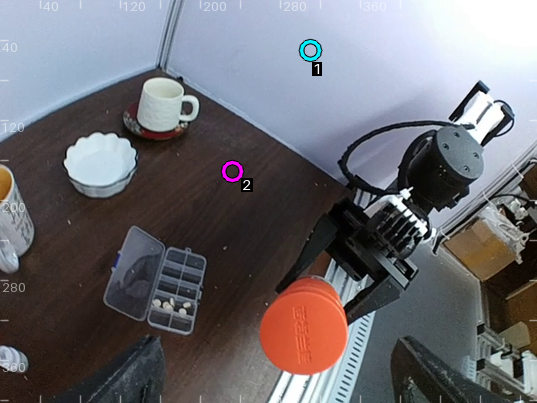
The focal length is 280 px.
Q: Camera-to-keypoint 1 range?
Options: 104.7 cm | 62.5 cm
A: 62.5 cm
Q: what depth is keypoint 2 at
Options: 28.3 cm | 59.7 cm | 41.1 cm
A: 59.7 cm
